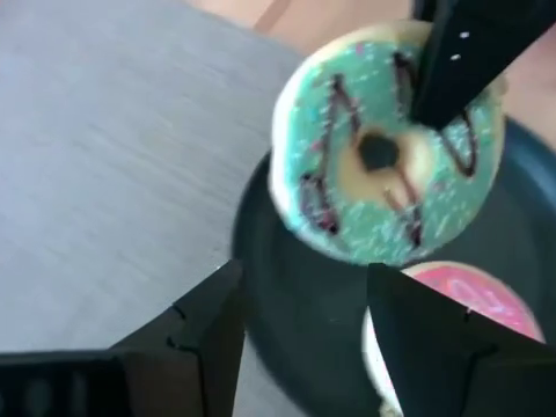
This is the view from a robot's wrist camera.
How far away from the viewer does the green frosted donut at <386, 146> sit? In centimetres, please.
~11.9 cm
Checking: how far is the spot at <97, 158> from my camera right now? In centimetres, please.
~26.0 cm
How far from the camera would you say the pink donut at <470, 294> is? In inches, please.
~6.7 in
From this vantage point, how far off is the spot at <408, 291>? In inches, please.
~3.3 in
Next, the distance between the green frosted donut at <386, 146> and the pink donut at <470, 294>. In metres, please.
~0.095 m
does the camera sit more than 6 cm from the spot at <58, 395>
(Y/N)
N
